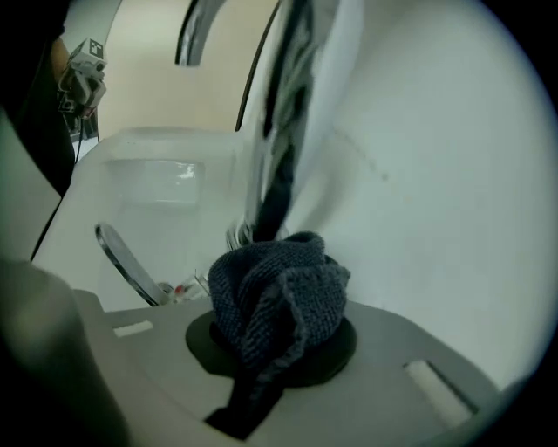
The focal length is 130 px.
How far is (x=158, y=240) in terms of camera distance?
23.7cm

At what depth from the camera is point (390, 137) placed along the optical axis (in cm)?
6.7

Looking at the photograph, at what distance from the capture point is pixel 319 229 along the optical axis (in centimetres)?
12.4

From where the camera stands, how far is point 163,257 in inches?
8.91

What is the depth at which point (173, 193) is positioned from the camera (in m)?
0.29

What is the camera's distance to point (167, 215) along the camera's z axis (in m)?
0.27

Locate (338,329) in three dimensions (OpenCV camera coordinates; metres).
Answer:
(0.031, 0.056, 0.053)

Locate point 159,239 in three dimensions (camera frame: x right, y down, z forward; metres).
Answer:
(-0.272, 0.043, 0.238)

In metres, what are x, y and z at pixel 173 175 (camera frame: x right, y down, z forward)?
(-0.282, -0.122, 0.290)

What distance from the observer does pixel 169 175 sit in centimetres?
28.6

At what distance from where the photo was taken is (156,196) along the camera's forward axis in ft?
0.91

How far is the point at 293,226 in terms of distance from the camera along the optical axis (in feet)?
0.54
